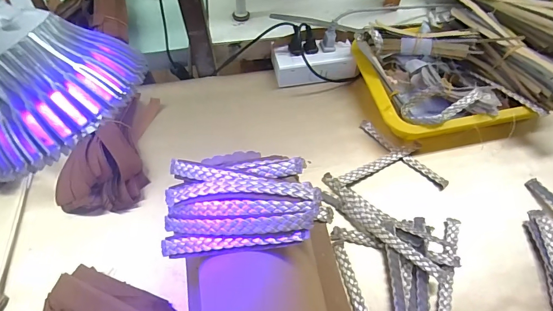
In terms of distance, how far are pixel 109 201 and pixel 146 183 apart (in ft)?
0.16

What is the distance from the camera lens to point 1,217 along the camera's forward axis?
16.42 inches

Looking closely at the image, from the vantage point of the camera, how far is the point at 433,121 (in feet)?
1.40

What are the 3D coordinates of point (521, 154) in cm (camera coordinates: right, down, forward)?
(32.6, -0.2, 45.9)

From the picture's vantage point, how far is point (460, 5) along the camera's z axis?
507mm

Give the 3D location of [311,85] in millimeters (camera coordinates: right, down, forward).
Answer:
(53, -106, 522)

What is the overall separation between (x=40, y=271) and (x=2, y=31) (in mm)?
326

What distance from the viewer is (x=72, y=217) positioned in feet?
1.34

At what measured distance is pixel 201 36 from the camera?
48.0 cm

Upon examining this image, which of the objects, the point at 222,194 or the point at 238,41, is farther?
the point at 238,41

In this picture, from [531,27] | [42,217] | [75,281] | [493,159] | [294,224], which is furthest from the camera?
[531,27]

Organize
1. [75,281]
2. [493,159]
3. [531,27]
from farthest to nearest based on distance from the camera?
[531,27]
[493,159]
[75,281]

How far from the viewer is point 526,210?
41.1 cm

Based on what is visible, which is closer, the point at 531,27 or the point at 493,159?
the point at 493,159

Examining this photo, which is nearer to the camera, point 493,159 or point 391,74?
point 493,159

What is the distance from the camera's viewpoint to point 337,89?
51.6 centimetres

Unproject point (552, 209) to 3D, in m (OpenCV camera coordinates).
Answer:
(0.323, 0.063, 0.403)

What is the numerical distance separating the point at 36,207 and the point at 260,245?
0.32 m

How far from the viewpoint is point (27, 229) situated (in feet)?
1.33

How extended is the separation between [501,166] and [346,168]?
0.20 metres

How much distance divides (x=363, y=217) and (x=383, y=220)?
23 mm

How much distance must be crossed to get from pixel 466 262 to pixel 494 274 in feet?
0.10

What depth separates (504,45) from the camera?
469mm
